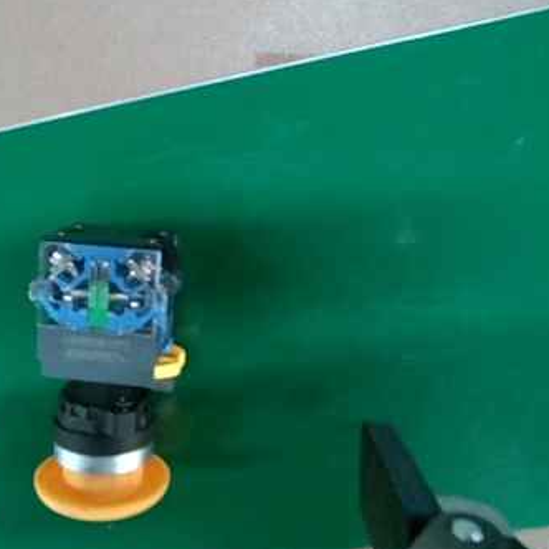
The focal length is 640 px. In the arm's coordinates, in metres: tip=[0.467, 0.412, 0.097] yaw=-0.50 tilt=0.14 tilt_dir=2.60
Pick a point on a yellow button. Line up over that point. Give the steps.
Yellow button: at (103, 354)
Where the gripper would land: (199, 388)
Offset right in the picture ≈ -0.020 m
Offset up in the picture ≈ 0.021 m
Picture right, in the arm's axes = (cos(yaw), sin(yaw)) = (cos(-0.50), sin(-0.50)) = (0.878, -0.479)
Picture up, in the arm's axes = (-sin(yaw), cos(yaw)) = (0.479, 0.878)
Move = offset right × picture right + offset up × picture up = -0.020 × (0.878, -0.479) + 0.021 × (0.479, 0.878) = (-0.008, 0.028) m
New position = tip + move = (0.467, 0.412) + (-0.008, 0.028) = (0.459, 0.440) m
Distance to move = √((-0.008)² + 0.028²) = 0.029 m
Lined up to begin with (within 0.02 m)? 0.029 ≥ 0.02, so no
